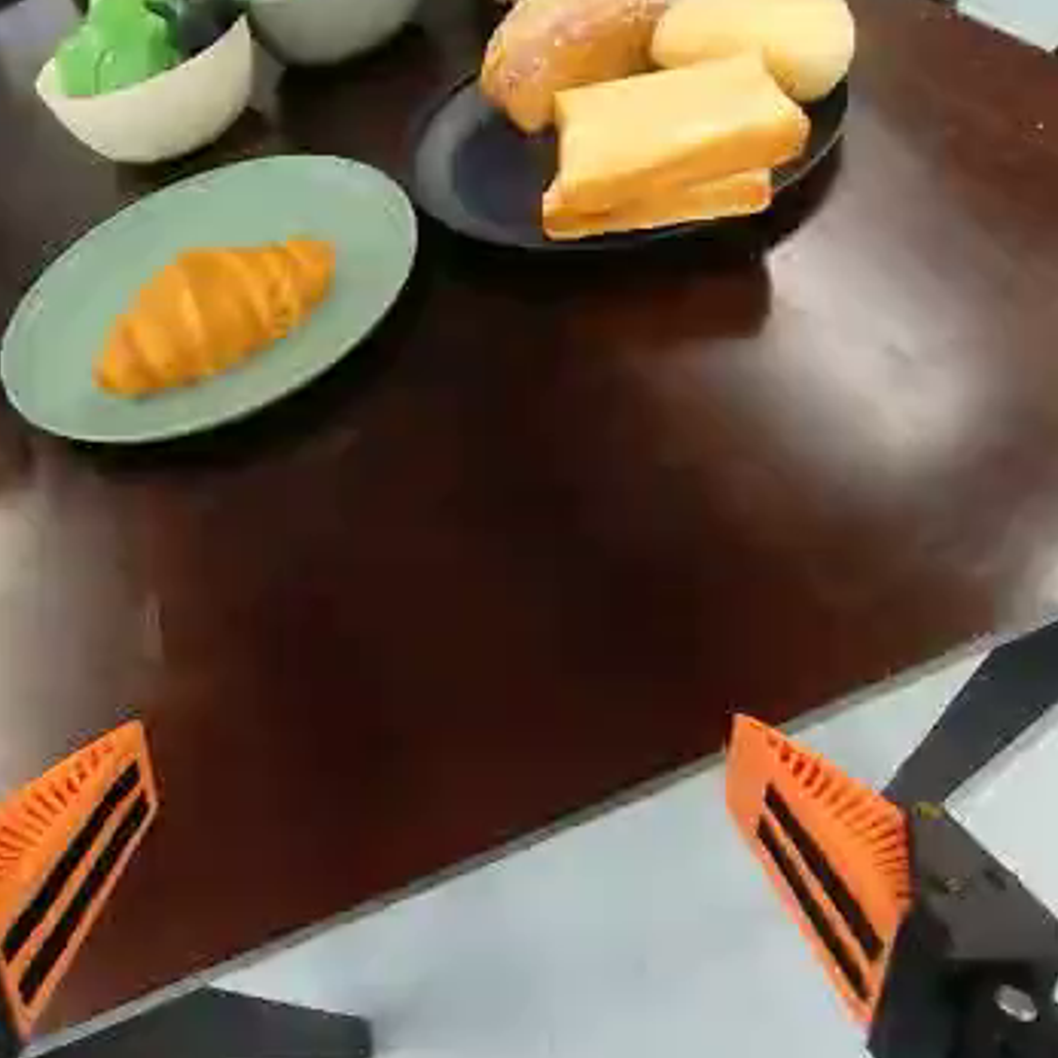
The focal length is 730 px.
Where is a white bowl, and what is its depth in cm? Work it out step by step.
Location: (187, 105)
Endpoints: (59, 120), (252, 77)
Apparent size = sqrt((252 - 59)**2 + (120 - 77)**2) = 198 px
True size ~ 14.4 cm
Distance from the camera = focal length * true size / apparent size = 730 * 14.4 / 198 = 53.1 cm
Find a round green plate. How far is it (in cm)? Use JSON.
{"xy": [263, 199], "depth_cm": 48.1}
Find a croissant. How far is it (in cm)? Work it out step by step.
Location: (208, 306)
Endpoints: (99, 357), (334, 253)
Apparent size = sqrt((334 - 99)**2 + (357 - 253)**2) = 257 px
True size ~ 13.7 cm
Distance from the camera = focal length * true size / apparent size = 730 * 13.7 / 257 = 38.9 cm
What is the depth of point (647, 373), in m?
0.334
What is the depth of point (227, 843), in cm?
25.4
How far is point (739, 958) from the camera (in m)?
0.809
